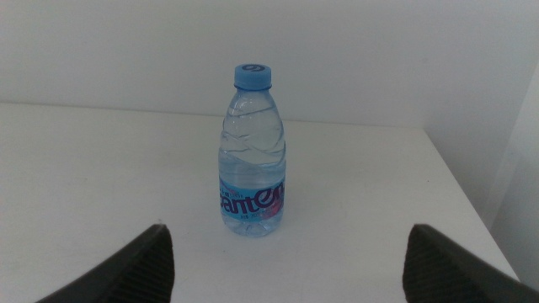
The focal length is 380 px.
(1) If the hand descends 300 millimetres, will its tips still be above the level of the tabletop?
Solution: no
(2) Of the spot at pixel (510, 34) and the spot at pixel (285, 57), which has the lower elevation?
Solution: The spot at pixel (285, 57) is lower.
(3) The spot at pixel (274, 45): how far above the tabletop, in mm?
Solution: It's 127 millimetres up.
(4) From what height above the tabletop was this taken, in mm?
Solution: The camera is at 253 millimetres.
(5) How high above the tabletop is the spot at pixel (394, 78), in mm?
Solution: Its height is 86 millimetres.
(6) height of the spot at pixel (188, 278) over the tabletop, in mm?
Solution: It's 0 millimetres up.
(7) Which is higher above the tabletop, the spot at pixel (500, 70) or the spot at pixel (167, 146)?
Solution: The spot at pixel (500, 70) is higher.
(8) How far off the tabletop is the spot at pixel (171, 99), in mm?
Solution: It's 26 millimetres up.
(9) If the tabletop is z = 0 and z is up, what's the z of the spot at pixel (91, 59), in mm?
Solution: Its height is 86 millimetres.
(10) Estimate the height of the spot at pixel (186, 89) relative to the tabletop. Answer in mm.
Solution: It's 47 millimetres up.
